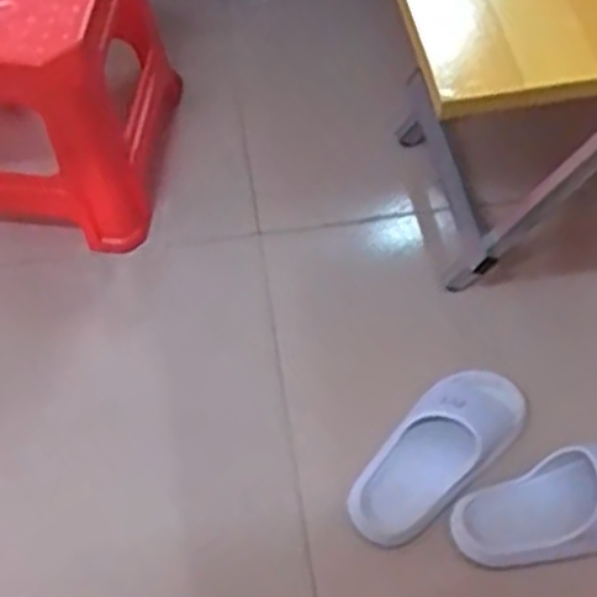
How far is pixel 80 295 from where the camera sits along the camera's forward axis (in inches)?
41.80

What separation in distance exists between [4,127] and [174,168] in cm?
28.2

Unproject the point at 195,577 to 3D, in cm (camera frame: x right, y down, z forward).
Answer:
(-10.4, 28.3, 90.7)

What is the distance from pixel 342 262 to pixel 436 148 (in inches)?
7.88

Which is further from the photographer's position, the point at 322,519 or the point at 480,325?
the point at 480,325

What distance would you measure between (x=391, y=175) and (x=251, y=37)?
0.298m

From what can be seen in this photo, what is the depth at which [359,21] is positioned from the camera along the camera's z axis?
1.250m

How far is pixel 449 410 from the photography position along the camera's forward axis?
94.4 centimetres

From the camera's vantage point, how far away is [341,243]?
1.153 m

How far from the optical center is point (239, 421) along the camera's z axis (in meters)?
1.009

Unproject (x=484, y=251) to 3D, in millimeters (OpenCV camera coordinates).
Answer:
(209, -53, 1045)

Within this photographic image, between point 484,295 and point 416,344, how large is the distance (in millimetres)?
102

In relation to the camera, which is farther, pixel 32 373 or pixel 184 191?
pixel 184 191

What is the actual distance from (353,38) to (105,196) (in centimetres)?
40.7

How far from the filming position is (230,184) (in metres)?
1.193

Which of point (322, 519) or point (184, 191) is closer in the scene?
point (322, 519)

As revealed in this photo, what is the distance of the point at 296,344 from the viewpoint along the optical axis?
107.8cm

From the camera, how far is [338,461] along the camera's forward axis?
1.011m

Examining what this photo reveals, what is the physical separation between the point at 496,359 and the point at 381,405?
15.5cm

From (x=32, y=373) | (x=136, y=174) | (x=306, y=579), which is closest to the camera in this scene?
(x=306, y=579)

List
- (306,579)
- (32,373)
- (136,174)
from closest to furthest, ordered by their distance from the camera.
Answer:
(306,579), (32,373), (136,174)

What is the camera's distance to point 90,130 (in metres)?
1.037

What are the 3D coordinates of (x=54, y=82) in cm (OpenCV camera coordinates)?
(-25.5, -22.7, 95.3)
